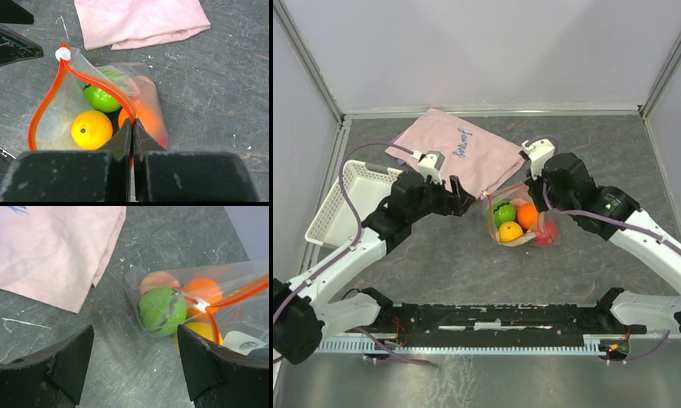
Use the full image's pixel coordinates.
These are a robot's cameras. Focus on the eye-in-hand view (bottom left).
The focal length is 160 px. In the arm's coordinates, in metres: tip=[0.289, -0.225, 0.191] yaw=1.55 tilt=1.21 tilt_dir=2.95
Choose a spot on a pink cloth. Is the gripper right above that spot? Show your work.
Pink cloth: pixel (54, 248)
Going straight down, the gripper lands at: (95, 341)
Offset right in the picture ≈ -0.088 m
Offset up in the picture ≈ 0.161 m
Picture right, in the arm's axes = (cos(yaw), sin(yaw)) = (cos(1.55), sin(1.55)) = (0.021, 1.000)
Picture up, in the arm's axes = (-sin(yaw), cos(yaw)) = (-1.000, 0.021)
Move = offset right × picture right + offset up × picture up = -0.088 × (0.021, 1.000) + 0.161 × (-1.000, 0.021) = (-0.163, -0.085) m
New position = tip + move = (0.289, -0.225) + (-0.163, -0.085) = (0.126, -0.310) m
Distance to move = √((-0.163)² + (-0.085)²) = 0.184 m
Lined up (within 0.02 m)? 0.184 ≥ 0.02, so no
